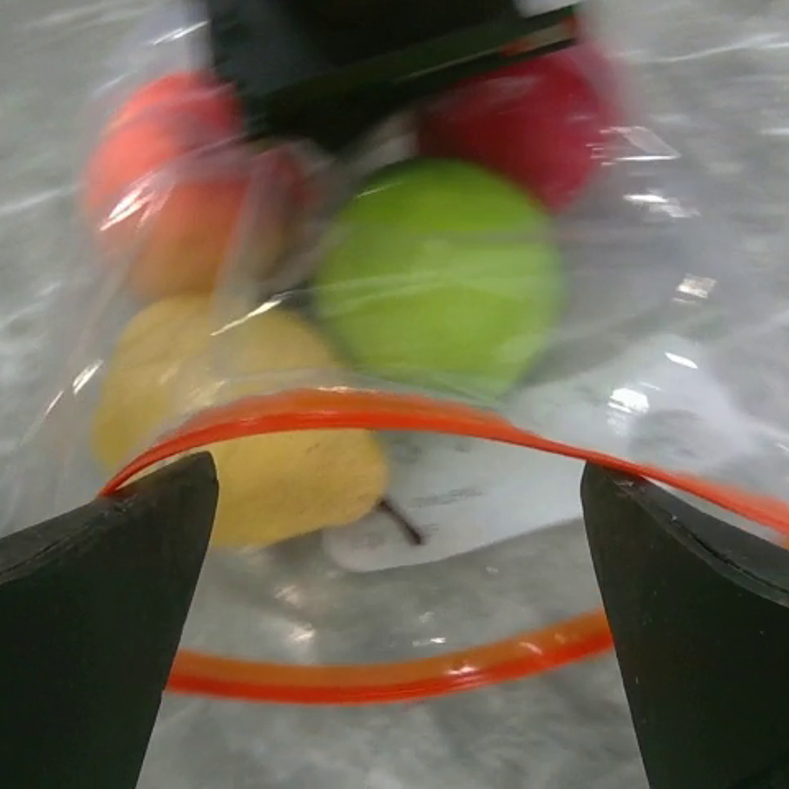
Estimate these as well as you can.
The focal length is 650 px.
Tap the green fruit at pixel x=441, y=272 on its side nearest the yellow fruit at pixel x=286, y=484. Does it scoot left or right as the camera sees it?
right
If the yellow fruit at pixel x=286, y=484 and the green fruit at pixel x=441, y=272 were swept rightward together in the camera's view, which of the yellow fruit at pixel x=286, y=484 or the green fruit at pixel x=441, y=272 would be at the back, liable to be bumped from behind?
the yellow fruit
